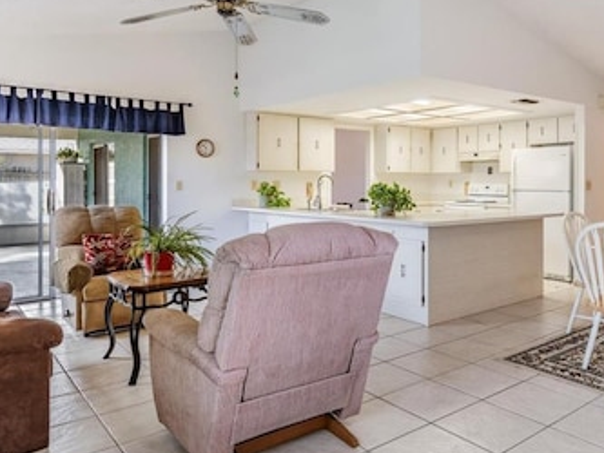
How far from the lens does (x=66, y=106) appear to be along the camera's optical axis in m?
5.67

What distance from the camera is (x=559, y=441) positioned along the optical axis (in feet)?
7.71

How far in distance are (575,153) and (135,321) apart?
16.9 feet

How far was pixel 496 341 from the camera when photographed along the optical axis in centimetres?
385

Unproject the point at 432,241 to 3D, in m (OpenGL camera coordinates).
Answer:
(1.12, -0.13, -4.33)

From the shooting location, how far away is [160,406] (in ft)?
8.77

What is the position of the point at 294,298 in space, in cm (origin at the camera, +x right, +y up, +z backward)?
(-1, -27, -209)

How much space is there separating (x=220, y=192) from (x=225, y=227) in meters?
0.44

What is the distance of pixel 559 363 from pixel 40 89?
527cm

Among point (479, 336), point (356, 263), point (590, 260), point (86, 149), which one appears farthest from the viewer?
point (86, 149)

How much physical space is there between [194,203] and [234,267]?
4.66m

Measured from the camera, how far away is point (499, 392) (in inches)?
115

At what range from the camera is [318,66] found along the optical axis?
204 inches

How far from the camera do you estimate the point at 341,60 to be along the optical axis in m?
4.83

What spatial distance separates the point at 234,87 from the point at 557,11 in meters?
3.81

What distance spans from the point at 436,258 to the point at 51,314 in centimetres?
355

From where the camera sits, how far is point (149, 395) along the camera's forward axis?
129 inches

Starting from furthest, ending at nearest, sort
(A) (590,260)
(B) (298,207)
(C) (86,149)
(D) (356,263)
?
(B) (298,207) → (C) (86,149) → (A) (590,260) → (D) (356,263)

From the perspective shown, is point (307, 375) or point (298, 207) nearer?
point (307, 375)

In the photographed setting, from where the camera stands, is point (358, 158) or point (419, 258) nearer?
point (419, 258)

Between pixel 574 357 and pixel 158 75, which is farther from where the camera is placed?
pixel 158 75

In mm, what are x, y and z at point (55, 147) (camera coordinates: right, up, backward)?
(-2483, 835, -5938)

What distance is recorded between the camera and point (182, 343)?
2.35m
